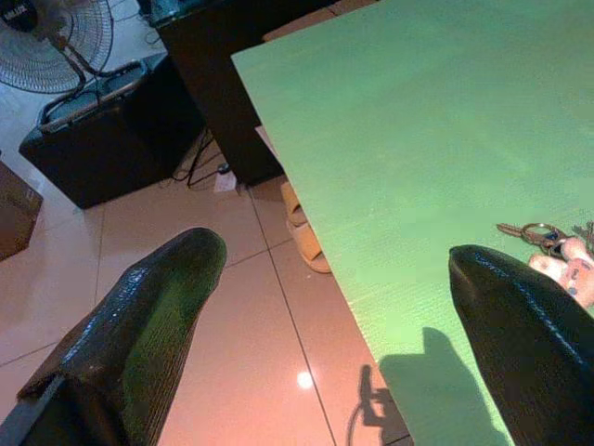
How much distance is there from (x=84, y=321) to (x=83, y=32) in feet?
4.271

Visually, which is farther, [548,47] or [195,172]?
[195,172]

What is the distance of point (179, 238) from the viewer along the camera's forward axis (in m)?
0.096

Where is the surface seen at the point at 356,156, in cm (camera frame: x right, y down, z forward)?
(4.8, -5.9, 32.0)

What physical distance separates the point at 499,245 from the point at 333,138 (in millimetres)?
171

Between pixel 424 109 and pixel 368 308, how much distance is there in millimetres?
204

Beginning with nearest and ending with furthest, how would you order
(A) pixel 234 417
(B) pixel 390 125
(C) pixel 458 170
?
(C) pixel 458 170, (B) pixel 390 125, (A) pixel 234 417

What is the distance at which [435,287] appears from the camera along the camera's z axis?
228 mm

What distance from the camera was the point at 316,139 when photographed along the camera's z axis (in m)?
0.347

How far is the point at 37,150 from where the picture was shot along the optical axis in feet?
3.624

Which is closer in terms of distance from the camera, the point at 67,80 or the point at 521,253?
the point at 521,253

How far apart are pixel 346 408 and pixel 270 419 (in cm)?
15.4

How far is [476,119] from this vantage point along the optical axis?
0.314 meters

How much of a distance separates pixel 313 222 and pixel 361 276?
60 mm

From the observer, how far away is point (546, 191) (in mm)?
251

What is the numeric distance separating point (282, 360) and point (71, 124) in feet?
2.969

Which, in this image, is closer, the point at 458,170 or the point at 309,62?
the point at 458,170

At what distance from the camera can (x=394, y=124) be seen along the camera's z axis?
1.099 feet

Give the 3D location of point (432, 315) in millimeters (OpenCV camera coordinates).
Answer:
(77, 52, 218)

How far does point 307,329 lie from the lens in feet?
2.708

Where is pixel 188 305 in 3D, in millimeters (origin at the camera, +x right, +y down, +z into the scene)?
(-25, 18, 85)

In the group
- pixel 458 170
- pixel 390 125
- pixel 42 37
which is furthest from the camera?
pixel 42 37

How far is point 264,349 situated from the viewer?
0.823 meters
